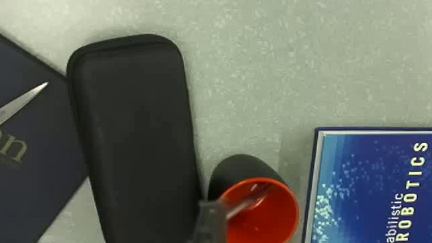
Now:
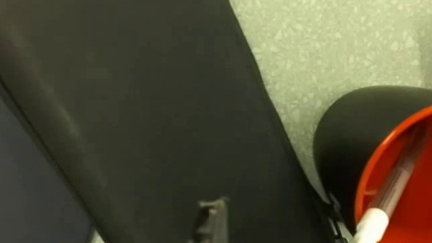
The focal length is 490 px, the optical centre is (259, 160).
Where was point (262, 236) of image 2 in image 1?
[168, 210]
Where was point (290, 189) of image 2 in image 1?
[189, 193]
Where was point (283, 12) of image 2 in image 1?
[216, 106]
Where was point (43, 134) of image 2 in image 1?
[86, 134]
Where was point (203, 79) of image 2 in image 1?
[164, 132]
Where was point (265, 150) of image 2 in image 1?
[182, 171]
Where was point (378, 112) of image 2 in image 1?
[239, 171]
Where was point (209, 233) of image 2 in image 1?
on the gripper
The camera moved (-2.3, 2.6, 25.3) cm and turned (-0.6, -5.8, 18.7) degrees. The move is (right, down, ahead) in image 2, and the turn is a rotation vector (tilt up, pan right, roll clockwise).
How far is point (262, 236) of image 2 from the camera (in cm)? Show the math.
In image 1: (168, 210)
Lens distortion: small
With the camera's turn undone = (168, 210) rotated by (0.6, 5.8, -18.7) degrees = (237, 223)
Disparity in x = 237 - 262 = -25 px
Pixels from centre = 237 - 259 = -22 px
Depth = (focal length * move right - pixels from centre * move ahead) / disparity = (490 * (-2.3) - (-22) * 25.3) / (-25) = (-1127 - (-556.6)) / (-25) = -570.4 / (-25) = 22.8 cm
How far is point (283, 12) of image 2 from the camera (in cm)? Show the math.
In image 1: (216, 106)
Lens distortion: small
With the camera's turn undone = (216, 106) rotated by (0.6, 5.8, -18.7) degrees = (249, 110)
Disparity in y = 110 - 12 = 98 px
Pixels from centre = 110 - 160 = -50 px
Depth = (focal length * move down - pixels from centre * move ahead) / disparity = (490 * 2.6 - (-50) * 25.3) / 98 = (1274 - (-1265)) / 98 = 2539 / 98 = 25.9 cm
